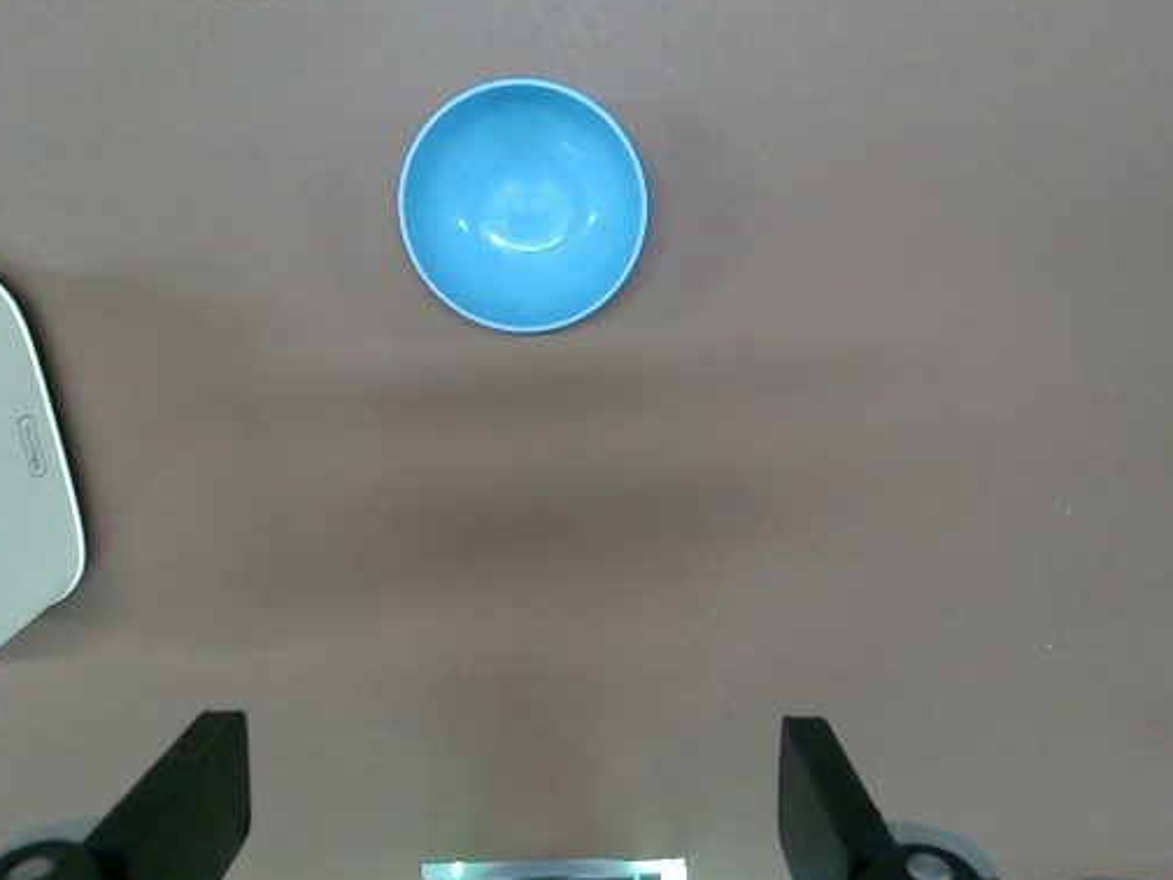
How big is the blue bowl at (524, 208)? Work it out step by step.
Real size ≈ 13.7 cm
Opposite edges: (434, 116), (612, 294)
Apparent size = √((612 - 434)² + (294 - 116)²) = 252 px
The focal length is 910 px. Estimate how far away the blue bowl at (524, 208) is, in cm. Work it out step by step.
Depth = focal length × real size / apparent size = 910 × 13.7 / 252 = 49.5 cm
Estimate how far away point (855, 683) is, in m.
0.62
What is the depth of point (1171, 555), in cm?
60.0
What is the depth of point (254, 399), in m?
0.57
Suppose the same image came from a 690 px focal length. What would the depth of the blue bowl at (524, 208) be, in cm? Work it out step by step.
Depth = focal length × real size / apparent size = 690 × 13.7 / 252 = 37.5 cm
